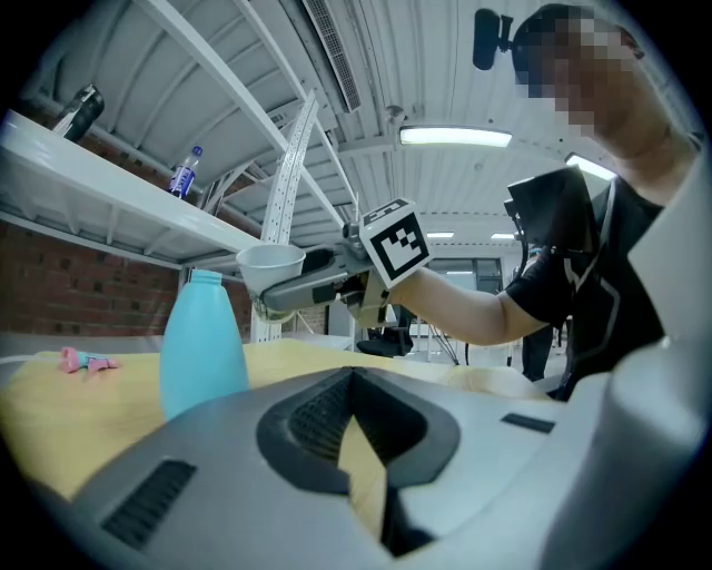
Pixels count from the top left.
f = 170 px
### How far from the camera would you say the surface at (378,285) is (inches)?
about 6.9 in

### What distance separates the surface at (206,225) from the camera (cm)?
about 25.8 cm

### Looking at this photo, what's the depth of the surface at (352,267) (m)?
about 0.172 m

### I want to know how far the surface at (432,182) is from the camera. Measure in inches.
about 89.5 in

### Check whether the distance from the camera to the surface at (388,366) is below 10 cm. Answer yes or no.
no

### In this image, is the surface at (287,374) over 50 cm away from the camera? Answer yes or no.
no

